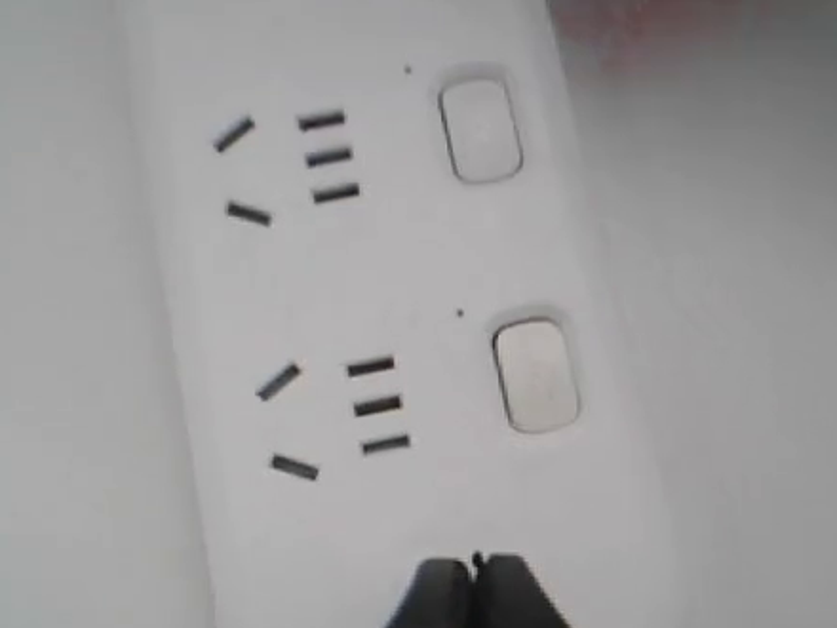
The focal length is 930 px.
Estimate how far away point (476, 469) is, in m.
0.14
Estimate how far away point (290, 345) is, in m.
0.15
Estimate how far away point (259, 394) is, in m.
0.14
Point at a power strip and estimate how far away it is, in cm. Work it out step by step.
Pixel: (406, 381)
Endpoints: (182, 376), (610, 308)
Size in pixels = sqrt((610 - 182)**2 + (376 - 308)**2) = 433 px
True size ~ 6.9 cm
Depth = focal length * true size / size in pixels = 930 * 6.9 / 433 = 14.8 cm
